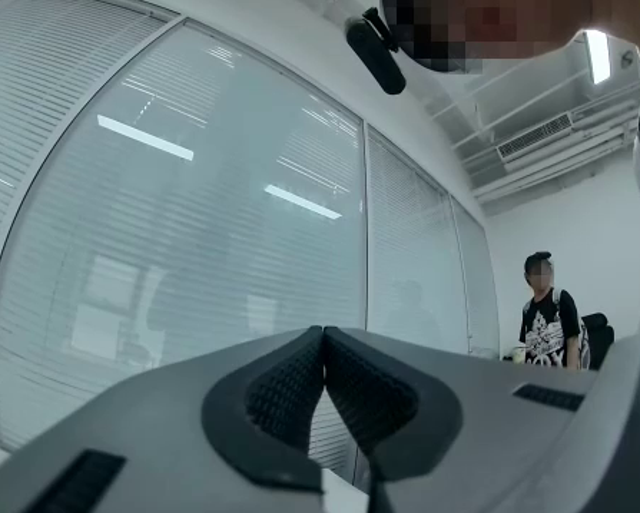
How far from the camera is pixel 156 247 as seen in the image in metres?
0.43

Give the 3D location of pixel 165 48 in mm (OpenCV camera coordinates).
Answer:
(-556, -706, 447)

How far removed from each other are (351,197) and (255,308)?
21.92 inches

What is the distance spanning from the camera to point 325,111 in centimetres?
86.4

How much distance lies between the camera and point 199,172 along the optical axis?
0.51 meters

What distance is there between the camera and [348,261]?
2.515ft

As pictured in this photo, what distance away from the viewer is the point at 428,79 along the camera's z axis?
1481 mm

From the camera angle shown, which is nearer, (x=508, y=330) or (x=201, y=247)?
(x=201, y=247)

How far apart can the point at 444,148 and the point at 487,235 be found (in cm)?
110.5

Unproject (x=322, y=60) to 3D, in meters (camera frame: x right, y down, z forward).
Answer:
(0.016, -1.118, 0.945)

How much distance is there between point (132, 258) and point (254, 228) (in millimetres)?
312

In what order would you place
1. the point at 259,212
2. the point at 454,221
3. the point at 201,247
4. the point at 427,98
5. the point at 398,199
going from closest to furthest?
the point at 201,247 < the point at 259,212 < the point at 398,199 < the point at 454,221 < the point at 427,98

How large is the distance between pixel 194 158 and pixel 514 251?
282.9 centimetres

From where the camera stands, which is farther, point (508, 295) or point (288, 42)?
point (508, 295)

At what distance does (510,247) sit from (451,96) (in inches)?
67.39

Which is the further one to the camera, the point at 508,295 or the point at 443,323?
the point at 508,295

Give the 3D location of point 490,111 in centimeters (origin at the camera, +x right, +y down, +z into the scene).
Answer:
(182.0, -146.6, 160.2)

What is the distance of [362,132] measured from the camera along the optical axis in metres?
0.99

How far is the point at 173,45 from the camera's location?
466mm

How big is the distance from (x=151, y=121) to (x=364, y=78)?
1.39 metres

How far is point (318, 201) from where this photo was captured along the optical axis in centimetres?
73.6

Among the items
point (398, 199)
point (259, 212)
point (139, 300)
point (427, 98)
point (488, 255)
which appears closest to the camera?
point (139, 300)

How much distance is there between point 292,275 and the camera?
0.63m
